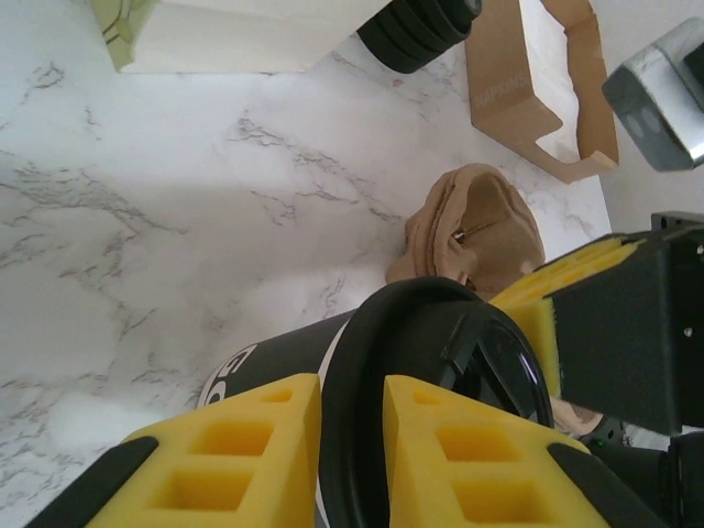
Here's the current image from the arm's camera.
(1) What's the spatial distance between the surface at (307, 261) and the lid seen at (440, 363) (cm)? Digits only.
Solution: 14.3
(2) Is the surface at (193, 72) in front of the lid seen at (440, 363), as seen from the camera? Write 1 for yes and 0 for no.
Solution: 0
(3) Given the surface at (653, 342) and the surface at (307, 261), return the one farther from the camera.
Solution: surface at (307, 261)
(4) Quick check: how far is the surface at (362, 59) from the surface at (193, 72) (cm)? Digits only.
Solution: 13.3
